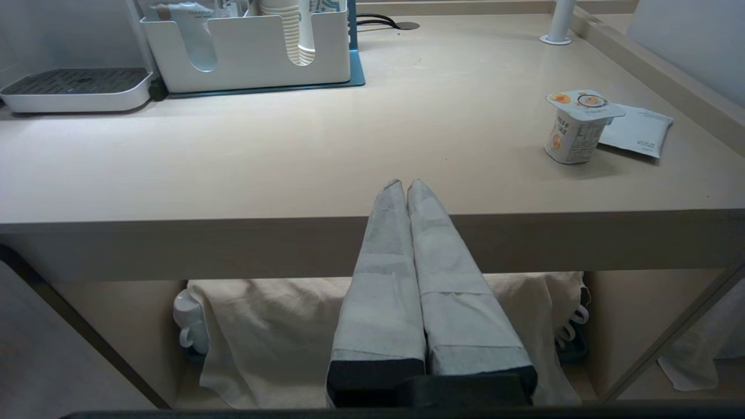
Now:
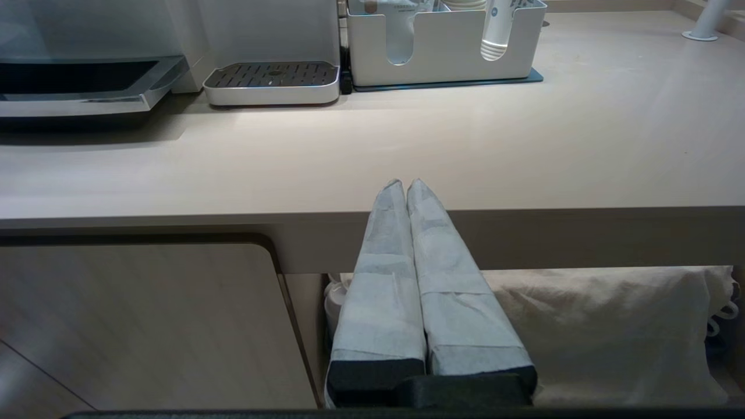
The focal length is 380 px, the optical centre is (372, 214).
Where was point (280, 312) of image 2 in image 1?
[57, 321]
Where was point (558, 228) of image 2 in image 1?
[285, 238]
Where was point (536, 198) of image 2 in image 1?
[258, 209]
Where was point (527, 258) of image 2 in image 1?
[274, 267]
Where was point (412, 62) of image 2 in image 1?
[220, 68]
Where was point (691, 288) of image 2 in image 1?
[533, 294]
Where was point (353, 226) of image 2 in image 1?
[78, 237]
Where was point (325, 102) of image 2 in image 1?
[126, 109]
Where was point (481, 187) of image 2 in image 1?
[213, 197]
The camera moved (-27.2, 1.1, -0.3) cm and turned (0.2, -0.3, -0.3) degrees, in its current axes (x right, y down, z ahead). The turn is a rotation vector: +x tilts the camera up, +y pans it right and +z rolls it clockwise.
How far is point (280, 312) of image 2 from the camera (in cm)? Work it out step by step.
Match in image 1: (57, 321)
Lens distortion: small
Corrected for the turn = (57, 321) rotated by (-0.2, 0.3, 0.3) degrees = (59, 320)
Parallax in x = 59 − 280 = -221 px
Pixels from centre = 59 − 372 = -313 px
Depth = (focal length × move right − pixels from centre × move ahead) / parallax = (380 × (-27.2) − (-313) × (-0.3)) / (-221) = (-10336 − 93.9) / (-221) = -10429.9 / (-221) = 47.2 cm
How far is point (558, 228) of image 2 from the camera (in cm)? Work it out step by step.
Match in image 1: (285, 238)
Lens distortion: small
Corrected for the turn = (285, 238) rotated by (-0.2, 0.3, 0.3) degrees = (287, 239)
Parallax in x = 287 − 558 = -271 px
Pixels from centre = 287 − 372 = -85 px
Depth = (focal length × move right − pixels from centre × move ahead) / parallax = (380 × (-27.2) − (-85) × (-0.3)) / (-271) = (-10336 − 25.5) / (-271) = -10361.5 / (-271) = 38.2 cm
